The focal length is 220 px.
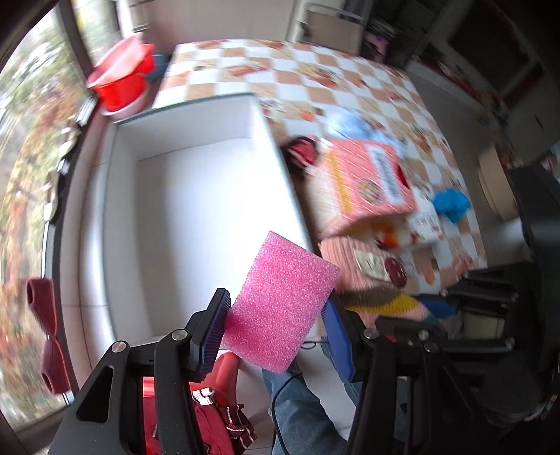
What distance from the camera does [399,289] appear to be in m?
0.14

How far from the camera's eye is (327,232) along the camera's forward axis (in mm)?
215

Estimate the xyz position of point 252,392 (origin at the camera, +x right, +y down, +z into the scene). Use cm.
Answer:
(-8.8, 61.2, 69.5)

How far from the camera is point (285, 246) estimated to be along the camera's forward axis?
0.11 metres

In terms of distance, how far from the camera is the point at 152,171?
28.9cm

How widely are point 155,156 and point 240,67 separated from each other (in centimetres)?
30.7

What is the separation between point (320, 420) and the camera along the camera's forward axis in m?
0.27

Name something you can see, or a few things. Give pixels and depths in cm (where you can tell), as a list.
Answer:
- pink carton (364, 181): 16.5 cm
- checkered worktop (315, 75): 41.7 cm
- white box (196, 195): 29.0 cm
- pink sponge (280, 305): 10.2 cm
- red plastic basin (121, 75)

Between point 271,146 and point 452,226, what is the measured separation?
0.44 meters

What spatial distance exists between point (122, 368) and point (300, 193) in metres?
0.31

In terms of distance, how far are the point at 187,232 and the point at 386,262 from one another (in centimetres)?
24.1

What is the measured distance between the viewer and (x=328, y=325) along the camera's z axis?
0.10 m

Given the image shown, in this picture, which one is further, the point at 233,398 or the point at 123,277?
the point at 233,398

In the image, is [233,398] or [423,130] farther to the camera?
[233,398]

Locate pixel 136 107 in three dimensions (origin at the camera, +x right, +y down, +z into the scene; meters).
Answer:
(-0.805, -0.764, 0.882)

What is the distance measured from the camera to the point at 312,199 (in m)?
0.24

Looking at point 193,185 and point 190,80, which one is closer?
point 193,185

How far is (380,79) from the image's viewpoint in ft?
1.54
